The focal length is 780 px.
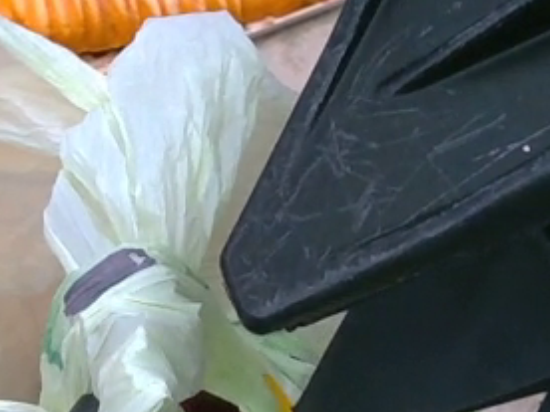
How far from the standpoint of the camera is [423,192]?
0.101 metres

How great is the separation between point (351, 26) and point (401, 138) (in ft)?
0.061

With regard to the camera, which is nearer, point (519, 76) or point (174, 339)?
point (519, 76)

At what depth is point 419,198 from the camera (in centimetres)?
10.0

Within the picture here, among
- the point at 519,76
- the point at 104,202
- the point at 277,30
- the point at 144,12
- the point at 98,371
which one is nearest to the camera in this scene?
the point at 519,76

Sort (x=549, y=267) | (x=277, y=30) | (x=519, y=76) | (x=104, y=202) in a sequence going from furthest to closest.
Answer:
1. (x=277, y=30)
2. (x=549, y=267)
3. (x=104, y=202)
4. (x=519, y=76)

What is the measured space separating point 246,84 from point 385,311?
63 mm

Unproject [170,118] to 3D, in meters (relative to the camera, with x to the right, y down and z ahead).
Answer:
(-0.023, -0.019, 0.169)

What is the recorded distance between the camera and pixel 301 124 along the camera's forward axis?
109mm

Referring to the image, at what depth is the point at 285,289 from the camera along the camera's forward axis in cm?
9.9

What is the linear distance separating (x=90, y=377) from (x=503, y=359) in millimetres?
96

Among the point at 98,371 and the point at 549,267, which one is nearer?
the point at 98,371

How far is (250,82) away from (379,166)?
7.8 cm

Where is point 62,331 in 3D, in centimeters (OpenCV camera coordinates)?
(-4.1, 2.4, 14.5)

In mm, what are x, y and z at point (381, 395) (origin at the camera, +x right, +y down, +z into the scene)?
(24, 44, 180)

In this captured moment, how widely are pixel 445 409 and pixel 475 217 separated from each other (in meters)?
0.092

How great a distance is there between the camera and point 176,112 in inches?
6.68

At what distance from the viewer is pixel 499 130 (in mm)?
102

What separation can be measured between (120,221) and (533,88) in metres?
0.085

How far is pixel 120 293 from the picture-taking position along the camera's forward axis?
0.142 meters

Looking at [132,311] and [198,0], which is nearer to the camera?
[132,311]

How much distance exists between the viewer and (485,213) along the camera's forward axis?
9.7 cm

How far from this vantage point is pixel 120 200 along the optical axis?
0.525ft
